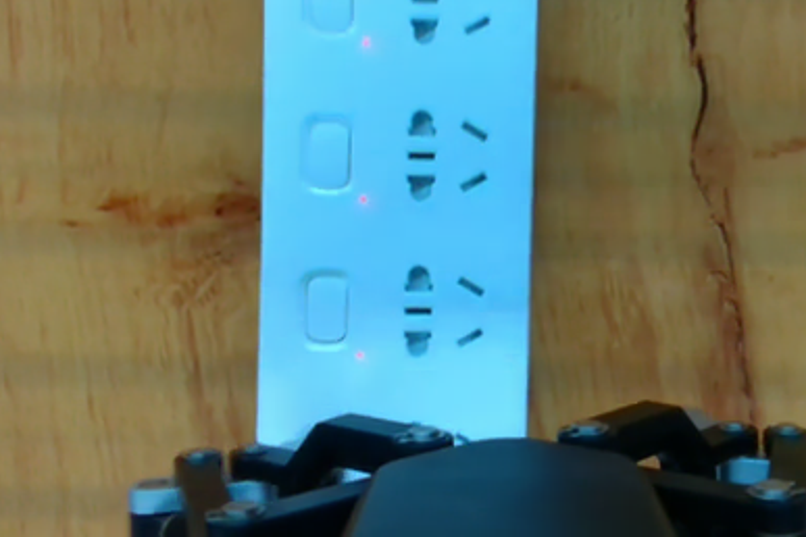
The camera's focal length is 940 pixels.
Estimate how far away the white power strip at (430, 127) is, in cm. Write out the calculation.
Real size: about 7.3 cm
Endpoints: (266, 124), (534, 129)
Size in pixels = sqrt((534 - 266)^2 + (129 - 124)^2) = 268 px
Distance from the camera = focal length * real size / size in pixels = 940 * 7.3 / 268 = 25.6 cm
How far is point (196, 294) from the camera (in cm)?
28.5
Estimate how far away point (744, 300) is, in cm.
28.5
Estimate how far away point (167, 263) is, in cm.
28.5
